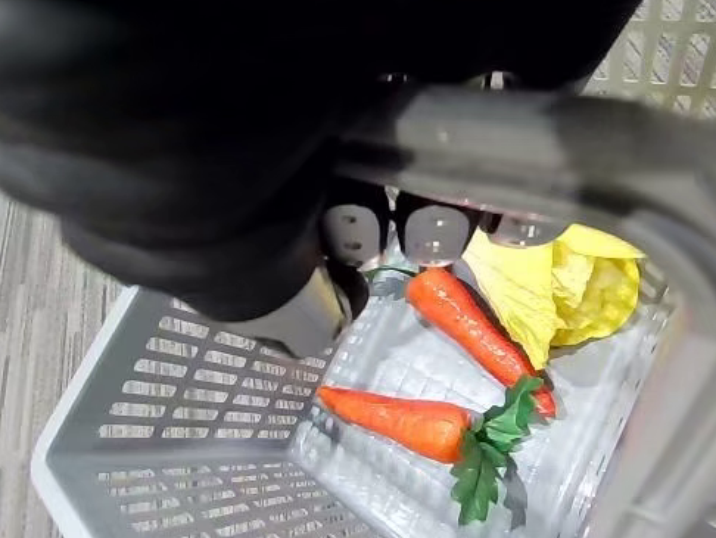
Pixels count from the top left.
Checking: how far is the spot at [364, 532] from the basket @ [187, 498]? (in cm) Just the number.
13.2

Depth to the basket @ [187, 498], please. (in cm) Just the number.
26.6

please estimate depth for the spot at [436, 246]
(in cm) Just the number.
10.2

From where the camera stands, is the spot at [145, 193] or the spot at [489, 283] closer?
spot at [145, 193]

